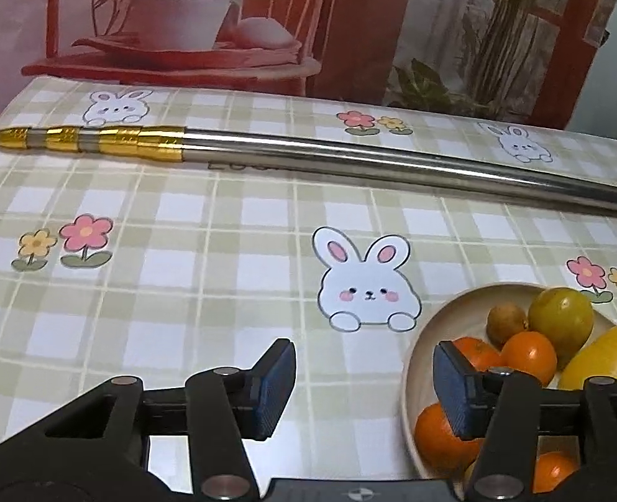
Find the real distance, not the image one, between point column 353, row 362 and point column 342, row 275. about 0.068 meters
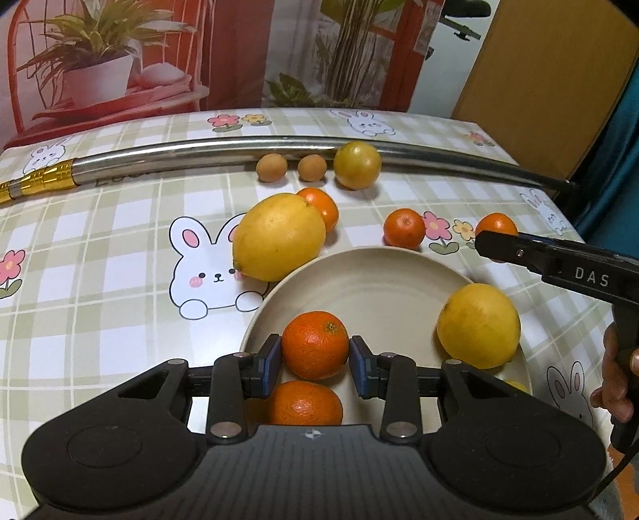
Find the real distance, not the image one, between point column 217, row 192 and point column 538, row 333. about 0.325 meters
